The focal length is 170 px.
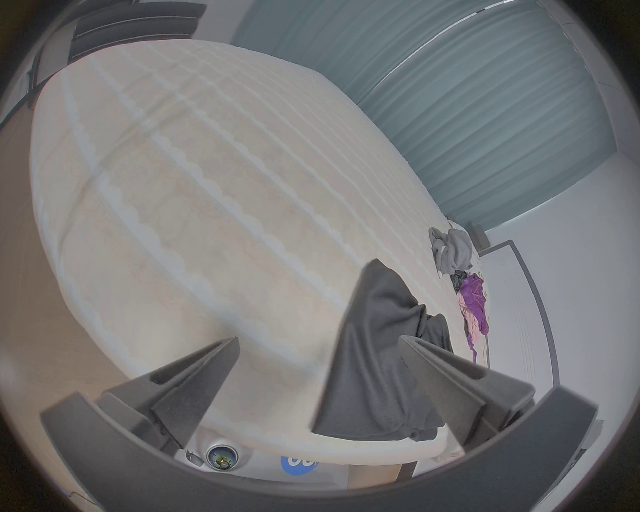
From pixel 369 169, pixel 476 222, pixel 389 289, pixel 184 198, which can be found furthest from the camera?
pixel 476 222

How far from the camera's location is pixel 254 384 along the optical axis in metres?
0.110

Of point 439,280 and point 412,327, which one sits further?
point 439,280

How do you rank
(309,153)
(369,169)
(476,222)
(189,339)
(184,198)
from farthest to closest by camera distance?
1. (476,222)
2. (369,169)
3. (309,153)
4. (184,198)
5. (189,339)

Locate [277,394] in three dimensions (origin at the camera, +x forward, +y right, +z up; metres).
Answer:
(0.116, -0.035, -0.113)

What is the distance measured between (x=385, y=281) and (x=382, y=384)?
0.402 feet

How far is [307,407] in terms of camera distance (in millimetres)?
124

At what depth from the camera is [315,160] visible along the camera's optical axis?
0.919 ft

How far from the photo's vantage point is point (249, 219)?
0.164 metres

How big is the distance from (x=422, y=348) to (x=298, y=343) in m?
0.108

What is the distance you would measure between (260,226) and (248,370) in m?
0.131

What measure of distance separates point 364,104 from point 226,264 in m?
1.667

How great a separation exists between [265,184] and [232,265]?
0.110m

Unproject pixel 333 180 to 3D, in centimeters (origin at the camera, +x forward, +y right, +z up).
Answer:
(28.8, 2.3, 13.1)

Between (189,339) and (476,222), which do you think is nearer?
(189,339)

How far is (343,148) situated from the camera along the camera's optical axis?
0.380 m

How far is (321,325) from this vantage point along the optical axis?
0.169 meters

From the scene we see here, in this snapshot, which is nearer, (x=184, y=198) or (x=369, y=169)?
(x=184, y=198)

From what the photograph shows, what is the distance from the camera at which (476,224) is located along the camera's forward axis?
1.390 meters

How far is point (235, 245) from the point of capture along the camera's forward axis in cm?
14.5

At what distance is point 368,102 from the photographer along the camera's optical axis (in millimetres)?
1109

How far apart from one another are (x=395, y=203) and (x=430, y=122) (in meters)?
1.275

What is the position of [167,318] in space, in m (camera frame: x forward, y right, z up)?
(0.092, -0.106, -0.043)
